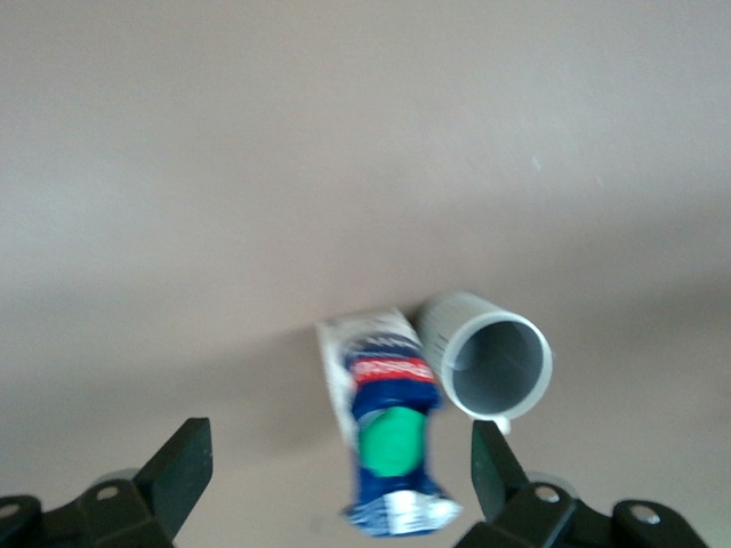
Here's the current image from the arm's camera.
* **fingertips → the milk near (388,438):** 66 mm
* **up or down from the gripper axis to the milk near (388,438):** down
